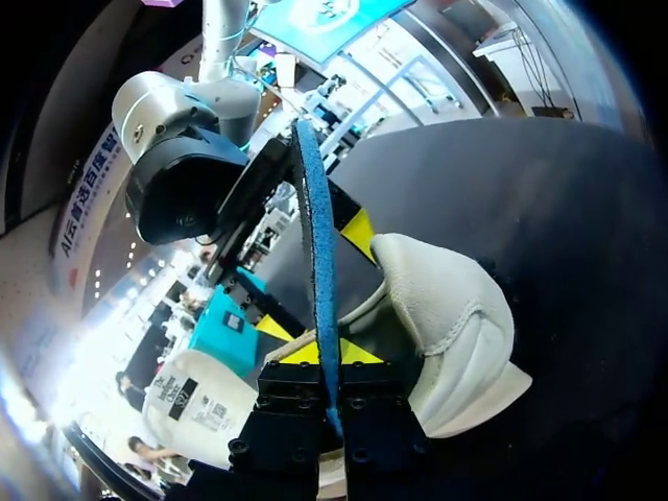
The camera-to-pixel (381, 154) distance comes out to 53.6 centimeters.
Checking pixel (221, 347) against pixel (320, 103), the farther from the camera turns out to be pixel (320, 103).
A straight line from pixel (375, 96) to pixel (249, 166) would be 207.7 centimeters long.
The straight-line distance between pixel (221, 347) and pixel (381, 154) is 60.3 centimeters.
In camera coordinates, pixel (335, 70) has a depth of 216.1 centimeters.
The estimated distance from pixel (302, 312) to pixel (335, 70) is 310.6 centimeters.
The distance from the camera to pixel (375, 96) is 160.9 centimeters.
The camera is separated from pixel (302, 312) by 39.1 centimeters.
